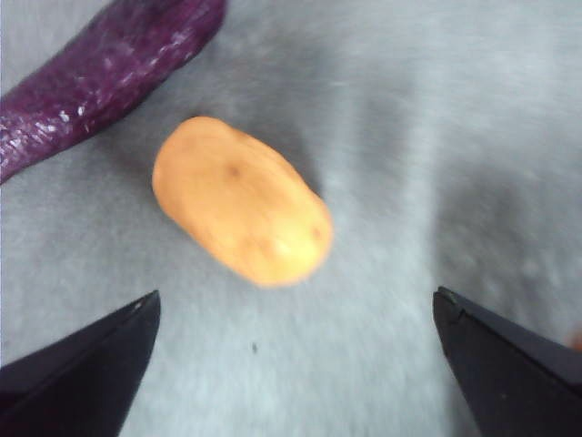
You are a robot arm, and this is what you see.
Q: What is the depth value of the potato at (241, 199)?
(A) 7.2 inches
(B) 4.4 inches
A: (A)
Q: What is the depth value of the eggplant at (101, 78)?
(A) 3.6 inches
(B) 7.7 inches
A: (B)
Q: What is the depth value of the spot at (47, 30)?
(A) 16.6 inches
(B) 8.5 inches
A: (B)
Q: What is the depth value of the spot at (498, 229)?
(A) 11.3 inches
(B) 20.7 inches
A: (A)
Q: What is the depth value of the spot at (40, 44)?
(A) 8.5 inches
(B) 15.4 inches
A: (A)
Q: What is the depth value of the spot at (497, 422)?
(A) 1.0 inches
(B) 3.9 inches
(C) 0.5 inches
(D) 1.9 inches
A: (B)
